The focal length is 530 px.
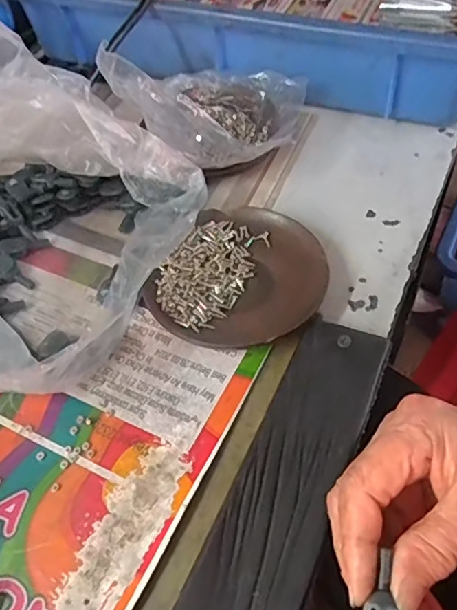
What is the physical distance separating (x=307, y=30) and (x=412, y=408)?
0.302 meters

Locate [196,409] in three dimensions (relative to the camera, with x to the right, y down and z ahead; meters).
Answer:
(-0.018, 0.059, 0.295)

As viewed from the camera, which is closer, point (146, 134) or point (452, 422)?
point (452, 422)

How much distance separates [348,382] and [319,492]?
0.205 feet

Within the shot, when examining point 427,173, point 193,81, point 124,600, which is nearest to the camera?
point 124,600

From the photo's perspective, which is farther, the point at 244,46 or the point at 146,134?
the point at 244,46

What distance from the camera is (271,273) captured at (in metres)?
0.346

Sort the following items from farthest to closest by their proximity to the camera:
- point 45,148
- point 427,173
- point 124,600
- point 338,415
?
point 427,173
point 45,148
point 338,415
point 124,600

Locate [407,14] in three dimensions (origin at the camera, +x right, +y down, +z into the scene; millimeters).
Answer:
(174, -281, 515)

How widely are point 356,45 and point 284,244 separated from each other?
0.550 ft

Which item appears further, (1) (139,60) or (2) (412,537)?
(1) (139,60)

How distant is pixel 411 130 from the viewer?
0.436 m

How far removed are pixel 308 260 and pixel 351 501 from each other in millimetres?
167

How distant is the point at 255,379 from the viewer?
0.303m

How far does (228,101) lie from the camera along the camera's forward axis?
45.4cm

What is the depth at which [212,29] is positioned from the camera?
429mm

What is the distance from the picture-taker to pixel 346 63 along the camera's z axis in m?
0.416

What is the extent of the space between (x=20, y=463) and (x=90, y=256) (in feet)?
0.487

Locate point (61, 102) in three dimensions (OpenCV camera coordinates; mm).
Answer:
(-105, -127, 338)

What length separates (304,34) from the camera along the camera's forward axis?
40.1 cm

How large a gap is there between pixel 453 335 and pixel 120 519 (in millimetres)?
483

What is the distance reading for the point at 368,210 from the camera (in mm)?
381

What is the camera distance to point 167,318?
31.6 centimetres
